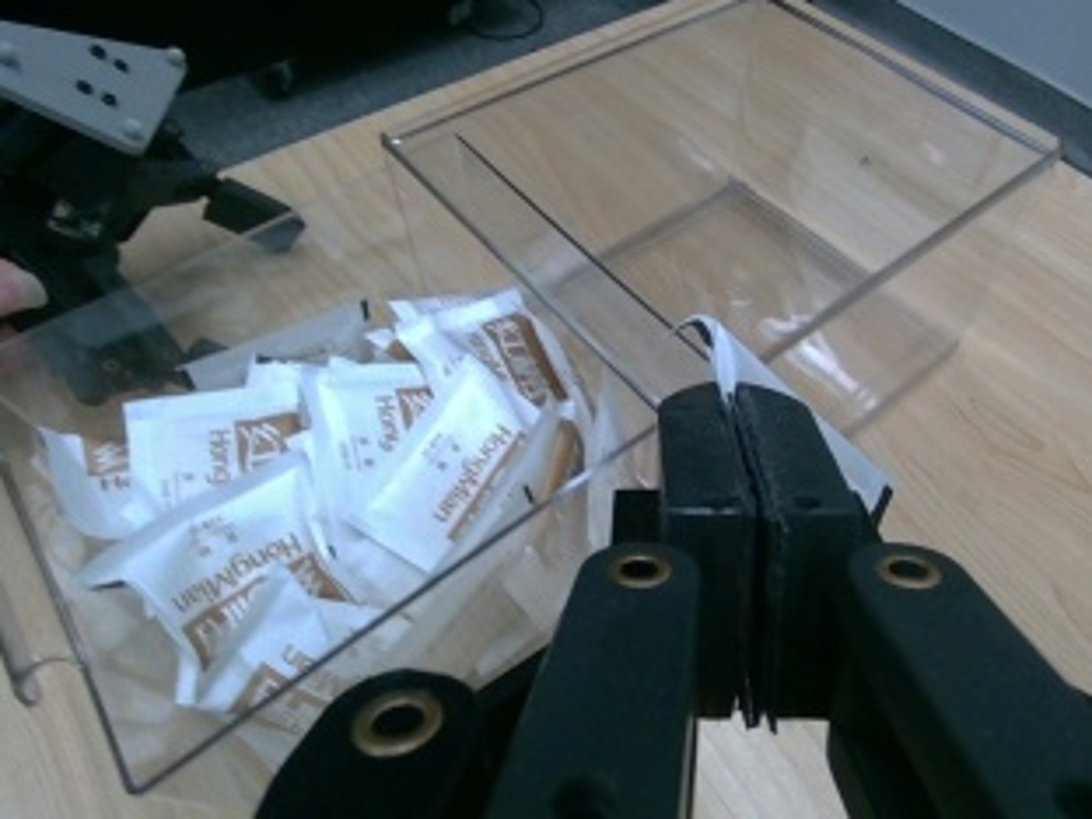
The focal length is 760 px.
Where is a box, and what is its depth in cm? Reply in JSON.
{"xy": [726, 169], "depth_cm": 41.7}
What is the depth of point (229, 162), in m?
1.355
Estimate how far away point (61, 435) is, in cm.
24.1
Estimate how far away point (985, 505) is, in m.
0.310
